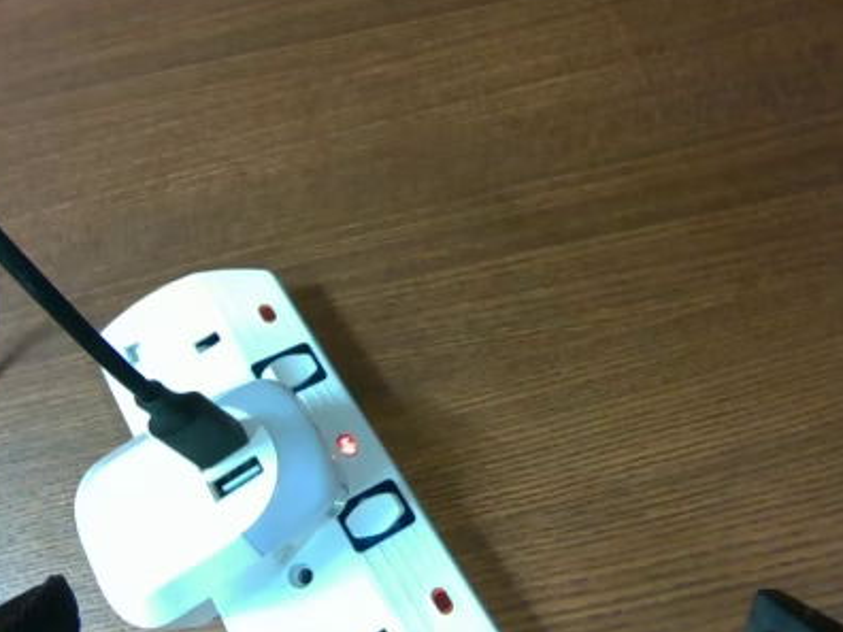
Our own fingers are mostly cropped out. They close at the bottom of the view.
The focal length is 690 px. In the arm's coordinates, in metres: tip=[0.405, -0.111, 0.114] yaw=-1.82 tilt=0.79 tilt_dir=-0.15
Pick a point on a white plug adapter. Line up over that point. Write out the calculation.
White plug adapter: pixel (188, 530)
Going straight down, the gripper lands at: (445, 622)
Offset right in the picture ≈ -0.063 m
Offset up in the picture ≈ 0.021 m
Picture right, in the arm's axes = (cos(yaw), sin(yaw)) = (cos(-1.82), sin(-1.82)) = (-0.247, -0.969)
Picture up, in the arm's axes = (-sin(yaw), cos(yaw)) = (0.969, -0.247)
Move = offset right × picture right + offset up × picture up = -0.063 × (-0.247, -0.969) + 0.021 × (0.969, -0.247) = (0.036, 0.056) m
Goal = tip + move = (0.405, -0.111) + (0.036, 0.056) = (0.441, -0.055) m
Distance to move = √(0.036² + 0.056²) = 0.067 m
Lined up already (within 0.02 m)? 0.067 ≥ 0.02, so no
